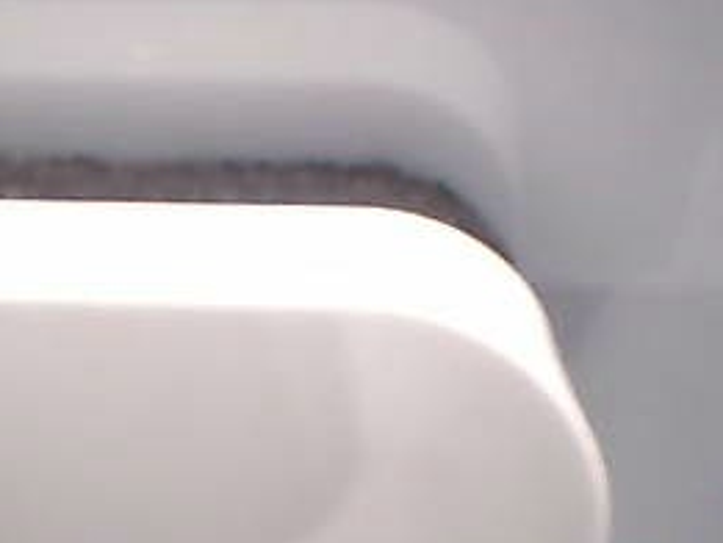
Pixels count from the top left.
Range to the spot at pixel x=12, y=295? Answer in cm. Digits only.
6.7
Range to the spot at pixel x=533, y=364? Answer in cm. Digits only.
7.1
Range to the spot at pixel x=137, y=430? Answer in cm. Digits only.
7.0
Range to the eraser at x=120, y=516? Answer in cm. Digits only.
7.2
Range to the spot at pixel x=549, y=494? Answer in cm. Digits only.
7.3
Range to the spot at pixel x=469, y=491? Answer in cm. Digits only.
7.3
